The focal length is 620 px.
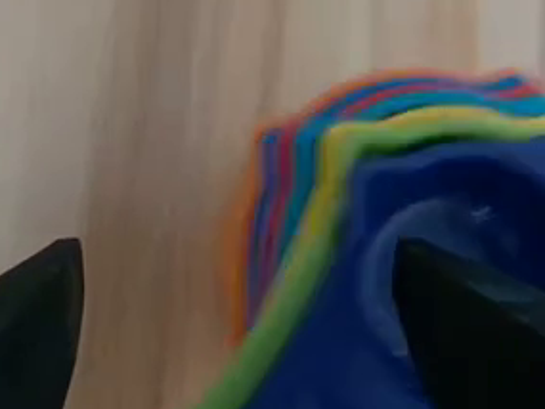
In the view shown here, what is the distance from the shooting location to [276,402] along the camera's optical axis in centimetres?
11.4

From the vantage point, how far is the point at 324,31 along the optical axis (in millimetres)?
195

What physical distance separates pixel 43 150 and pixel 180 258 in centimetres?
5.1

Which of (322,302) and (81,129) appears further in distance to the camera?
(81,129)

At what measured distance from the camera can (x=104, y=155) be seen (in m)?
0.175

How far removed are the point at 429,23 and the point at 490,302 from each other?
0.460ft

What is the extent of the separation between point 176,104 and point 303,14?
1.95 inches

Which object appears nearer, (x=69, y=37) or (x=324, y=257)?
(x=324, y=257)

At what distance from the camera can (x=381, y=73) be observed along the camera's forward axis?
19.9 centimetres

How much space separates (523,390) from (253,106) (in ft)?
0.410

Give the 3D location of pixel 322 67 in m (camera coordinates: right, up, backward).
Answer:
(0.015, 0.043, -0.194)

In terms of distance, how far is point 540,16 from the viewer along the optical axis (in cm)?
21.5

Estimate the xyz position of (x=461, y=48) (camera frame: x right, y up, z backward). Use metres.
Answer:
(0.060, 0.051, -0.206)

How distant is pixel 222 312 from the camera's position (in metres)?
0.182

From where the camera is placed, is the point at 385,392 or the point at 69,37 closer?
the point at 385,392

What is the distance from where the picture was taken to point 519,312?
83 millimetres

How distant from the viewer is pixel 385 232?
0.408 ft
